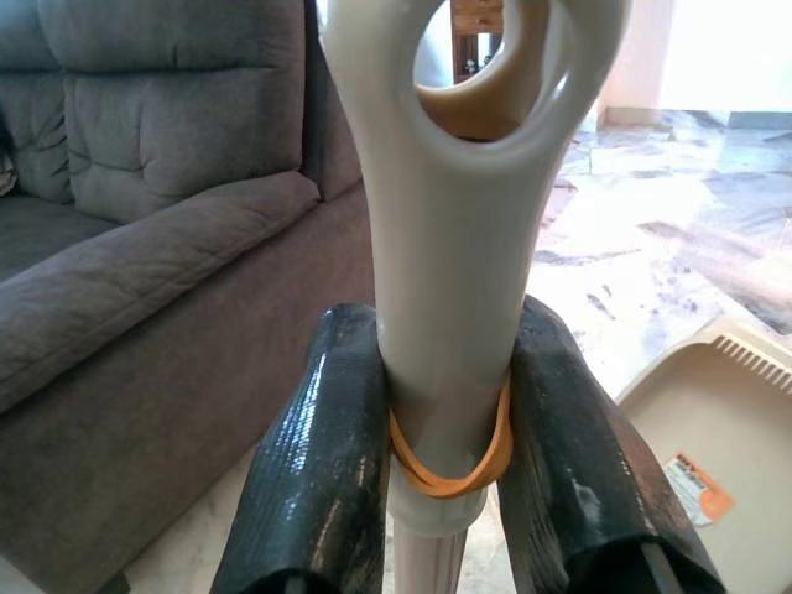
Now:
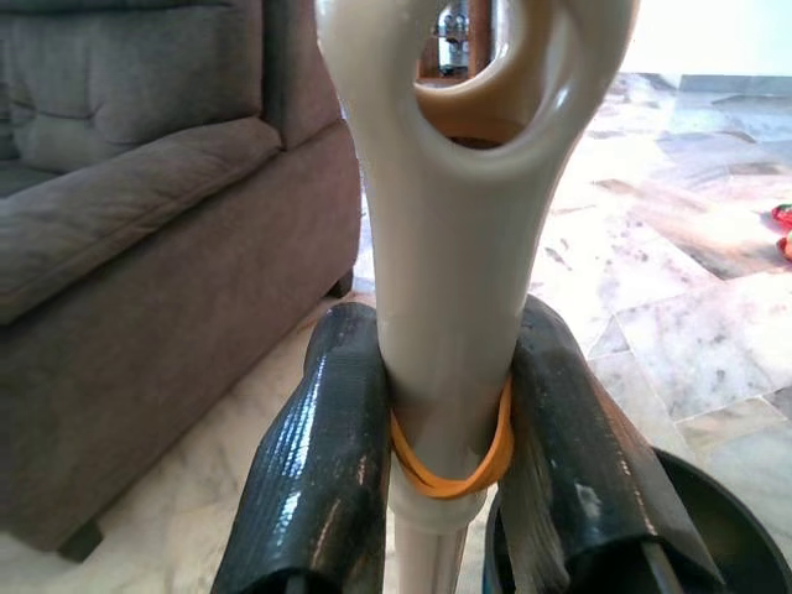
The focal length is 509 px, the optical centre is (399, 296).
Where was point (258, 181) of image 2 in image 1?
[295, 234]
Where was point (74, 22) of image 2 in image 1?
[129, 82]
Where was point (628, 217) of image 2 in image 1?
[675, 262]
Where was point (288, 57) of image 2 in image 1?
[329, 112]
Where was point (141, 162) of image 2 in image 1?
[183, 218]
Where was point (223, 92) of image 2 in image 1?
[264, 148]
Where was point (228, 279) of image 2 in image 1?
[263, 331]
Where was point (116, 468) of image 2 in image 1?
[146, 521]
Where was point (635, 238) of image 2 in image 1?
[683, 285]
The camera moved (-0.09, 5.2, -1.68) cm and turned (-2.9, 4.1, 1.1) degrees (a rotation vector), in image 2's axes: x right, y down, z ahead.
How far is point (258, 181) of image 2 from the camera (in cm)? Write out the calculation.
Match in image 1: (295, 234)
Lens distortion: small
With the camera's turn undone = (295, 234) rotated by (2.9, -4.1, -1.1) degrees = (254, 209)
Disparity in y = 209 - 181 = 28 px
Pixels from centre = 209 - 296 = -87 px
Depth = (focal length * move down - pixels from centre * move ahead) / disparity = (509 * 5.2 - (-87) * (-1.68)) / 28 = (2646.8 - 146.16) / 28 = 2500.64 / 28 = 89.3 cm
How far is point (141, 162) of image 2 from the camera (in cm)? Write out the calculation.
Match in image 1: (183, 218)
Lens distortion: small
With the camera's turn undone = (183, 218) rotated by (2.9, -4.1, -1.1) degrees = (135, 193)
Disparity in y = 193 - 162 = 31 px
Pixels from centre = 193 - 296 = -103 px
Depth = (focal length * move down - pixels from centre * move ahead) / disparity = (509 * 5.2 - (-103) * (-1.68)) / 31 = (2646.8 - 173.04) / 31 = 2473.76 / 31 = 79.8 cm
